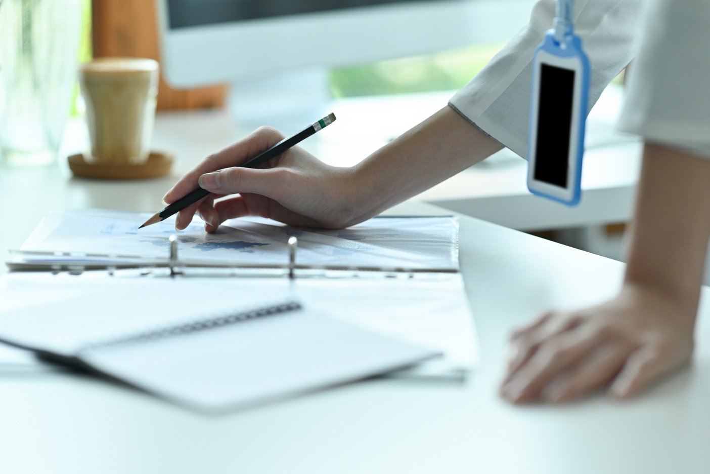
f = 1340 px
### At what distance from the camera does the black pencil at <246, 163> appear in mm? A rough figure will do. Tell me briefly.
I'd say 1055 mm.

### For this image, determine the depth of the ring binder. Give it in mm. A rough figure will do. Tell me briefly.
Roughly 929 mm.

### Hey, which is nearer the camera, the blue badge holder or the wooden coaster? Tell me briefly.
Closer: the blue badge holder

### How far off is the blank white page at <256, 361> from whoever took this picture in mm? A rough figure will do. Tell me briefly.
Roughly 756 mm.

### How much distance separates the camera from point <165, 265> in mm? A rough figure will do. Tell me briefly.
935 mm from the camera.

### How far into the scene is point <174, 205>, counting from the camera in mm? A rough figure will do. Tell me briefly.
Looks like 1025 mm.

